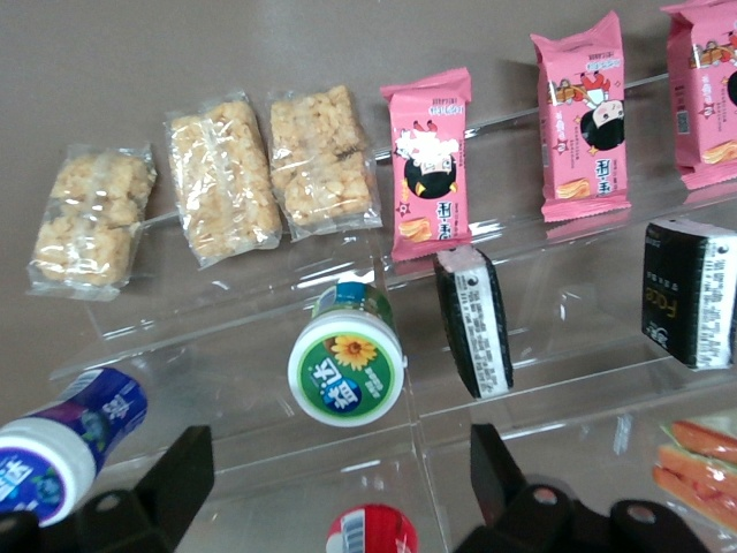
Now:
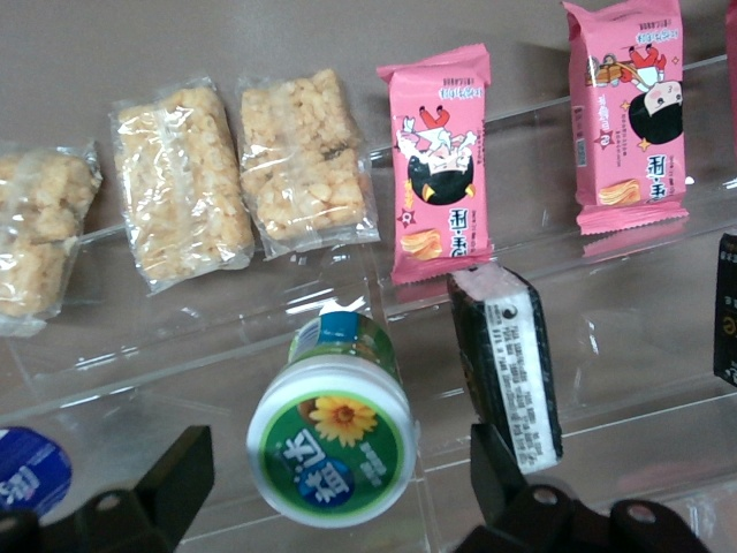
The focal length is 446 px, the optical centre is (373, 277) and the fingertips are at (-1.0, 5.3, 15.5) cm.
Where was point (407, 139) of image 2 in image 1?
[403, 147]
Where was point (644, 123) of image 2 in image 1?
[592, 134]
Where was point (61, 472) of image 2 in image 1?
[141, 402]
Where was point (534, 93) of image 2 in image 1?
[513, 102]
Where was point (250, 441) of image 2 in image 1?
[290, 367]
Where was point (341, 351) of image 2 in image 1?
[352, 308]
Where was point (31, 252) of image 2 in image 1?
[108, 235]
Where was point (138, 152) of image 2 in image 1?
[188, 154]
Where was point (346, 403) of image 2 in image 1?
[355, 340]
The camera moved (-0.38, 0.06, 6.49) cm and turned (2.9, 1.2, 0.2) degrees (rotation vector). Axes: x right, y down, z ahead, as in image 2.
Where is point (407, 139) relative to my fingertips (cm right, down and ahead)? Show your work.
Match in image 1: (403, 147)
Lens distortion: small
Without the rotation = (403, 147) rotated by (-2.9, -1.2, -0.2) degrees = (393, 171)
Shift in y = 171 - 139 = 32 px
Pixels from centre = 171 - 277 = -106 px
Depth = (focal length * move down - pixels from centre * move ahead) / shift = (446 * 0.06 - (-106) * 6.49) / 32 = (26.76 - (-687.94)) / 32 = 714.7 / 32 = 22.3 cm
Right of the camera = (x - centre x) * depth / focal length = (407 - 373) * 22.3 / 446 = 1.7 cm
Down from the camera = (y - centre y) * depth / focal length = (139 - 277) * 22.3 / 446 = -6.9 cm
From the fingertips = (right, down, depth) - fingertips = (1.7, -6.9, 22.3) - (-1.0, 5.3, 15.5) = (2.7, -12.2, 6.8) cm
Between the fingers? no
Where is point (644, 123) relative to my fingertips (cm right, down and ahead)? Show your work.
Match in image 1: (592, 134)
Lens distortion: small
Without the rotation = (592, 134) rotated by (-2.9, -1.2, -0.2) degrees = (577, 159)
Shift in x = 577 - 644 = -67 px
Pixels from centre = 577 - 373 = 204 px
Depth = (focal length * move right - pixels from centre * move ahead) / shift = (446 * (-0.38) - 204 * 6.49) / (-67) = (-169.48 - 1323.96) / (-67) = -1493.44 / (-67) = 22.3 cm
Right of the camera: about 13.8 cm
Down from the camera: about -7.7 cm
From the fingertips = (right, down, depth) - fingertips = (13.8, -7.7, 22.3) - (-1.0, 5.3, 15.5) = (14.8, -13.0, 6.8) cm
Between the fingers? no
